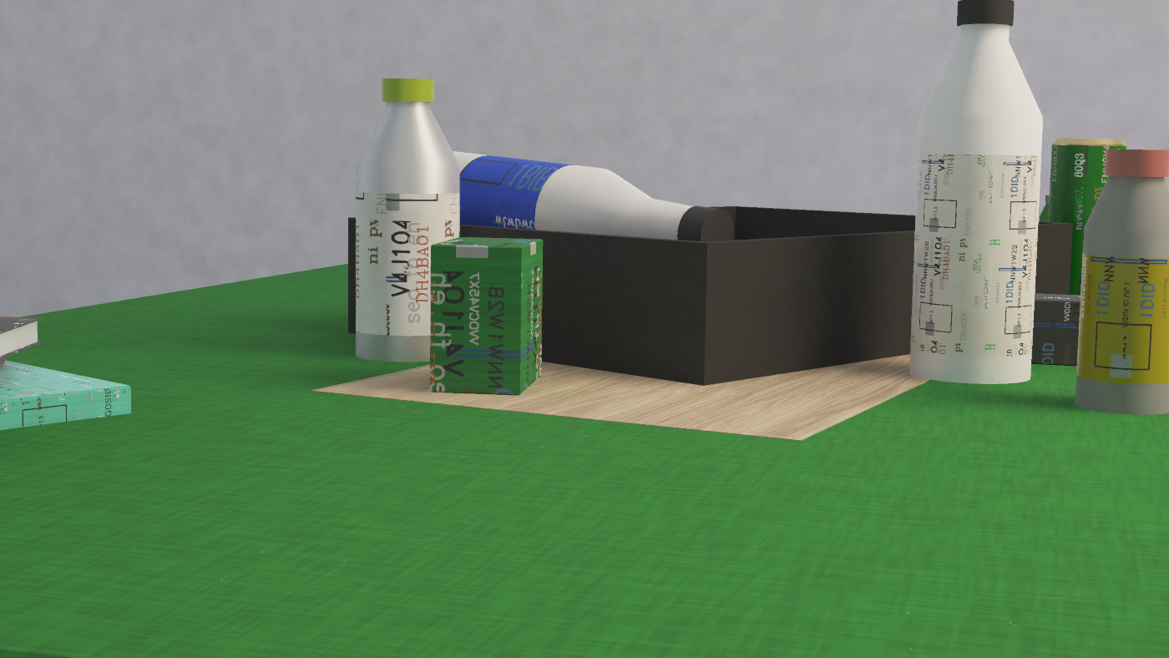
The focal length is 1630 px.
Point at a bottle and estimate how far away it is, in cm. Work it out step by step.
Location: (977, 210)
Edges: (917, 188), (1039, 193)
Apparent size = √((1039 - 917)² + (193 - 188)²) = 122 px
Physical size ≈ 6.4 cm
Distance from the camera = focal length · physical size / apparent size = 1630 · 6.4 / 122 = 85.5 cm
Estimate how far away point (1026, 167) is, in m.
0.875
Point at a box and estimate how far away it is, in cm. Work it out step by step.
Location: (486, 315)
Edges: (485, 393), (487, 238)
Apparent size = √((487 - 485)² + (393 - 238)²) = 155 px
Physical size ≈ 7.8 cm
Distance from the camera = focal length · physical size / apparent size = 1630 · 7.8 / 155 = 82.0 cm
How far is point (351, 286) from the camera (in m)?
1.059
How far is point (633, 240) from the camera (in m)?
0.886
